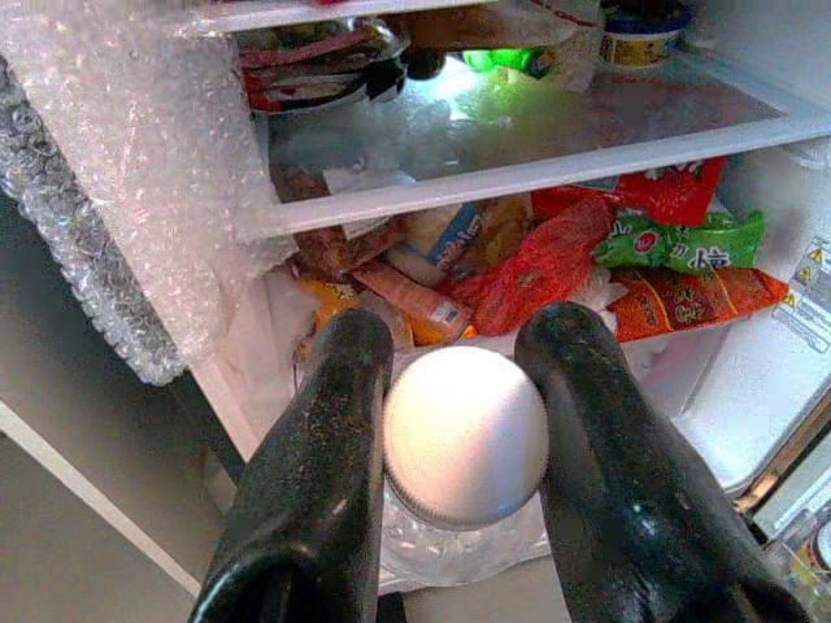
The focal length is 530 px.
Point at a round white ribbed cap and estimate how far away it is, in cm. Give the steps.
Pixel: (465, 428)
Edge pixels: (466, 347), (466, 528)
Size in pixels = 528 - 347 = 181 px
Actual size ~ 2.9 cm
Distance from the camera = focal length * actual size / size in pixels = 530 * 2.9 / 181 = 8.5 cm
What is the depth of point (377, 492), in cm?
6.9
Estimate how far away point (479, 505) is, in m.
0.076
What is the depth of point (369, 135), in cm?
59.7
